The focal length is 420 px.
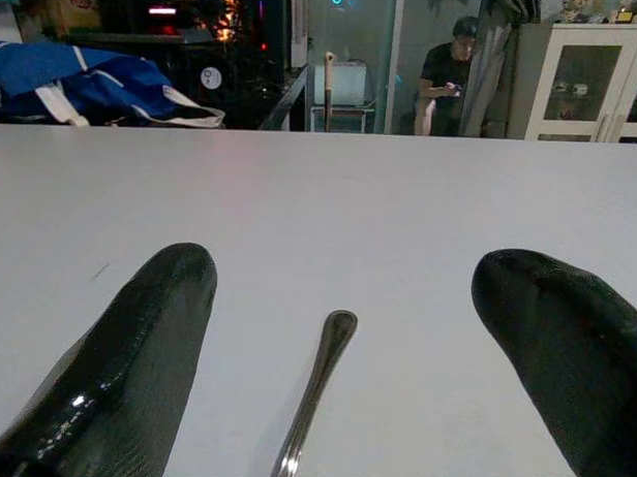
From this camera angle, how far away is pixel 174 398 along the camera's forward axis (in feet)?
0.255

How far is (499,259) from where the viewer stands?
0.097 m

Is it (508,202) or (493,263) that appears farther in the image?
(508,202)

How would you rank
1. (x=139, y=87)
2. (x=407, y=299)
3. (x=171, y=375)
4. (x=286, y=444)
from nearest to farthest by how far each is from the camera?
(x=171, y=375)
(x=286, y=444)
(x=407, y=299)
(x=139, y=87)

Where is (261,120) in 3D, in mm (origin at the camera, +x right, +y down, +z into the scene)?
(-123, -253, 892)

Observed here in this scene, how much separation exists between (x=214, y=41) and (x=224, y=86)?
17.8 centimetres

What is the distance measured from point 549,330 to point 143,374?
7.3cm

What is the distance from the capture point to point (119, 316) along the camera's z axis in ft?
0.227

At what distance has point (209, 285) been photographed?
0.331ft

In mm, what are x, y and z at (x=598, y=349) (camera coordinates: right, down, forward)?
(46, 18, 68)

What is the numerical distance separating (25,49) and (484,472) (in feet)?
3.258

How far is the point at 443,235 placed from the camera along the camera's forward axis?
384 mm

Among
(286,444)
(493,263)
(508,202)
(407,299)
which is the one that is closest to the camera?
(493,263)

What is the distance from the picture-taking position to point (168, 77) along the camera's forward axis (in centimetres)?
97.5

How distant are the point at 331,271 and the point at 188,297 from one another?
246 mm

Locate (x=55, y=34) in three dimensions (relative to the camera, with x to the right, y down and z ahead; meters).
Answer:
(-0.660, -0.512, 1.043)

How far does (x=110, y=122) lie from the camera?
81.0 centimetres

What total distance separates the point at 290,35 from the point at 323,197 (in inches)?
35.89

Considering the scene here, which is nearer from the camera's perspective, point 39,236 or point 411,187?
point 39,236

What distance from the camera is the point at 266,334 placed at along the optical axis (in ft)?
0.861

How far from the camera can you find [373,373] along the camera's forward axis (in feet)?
0.767

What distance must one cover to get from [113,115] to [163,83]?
0.416ft

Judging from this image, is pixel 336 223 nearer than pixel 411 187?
Yes
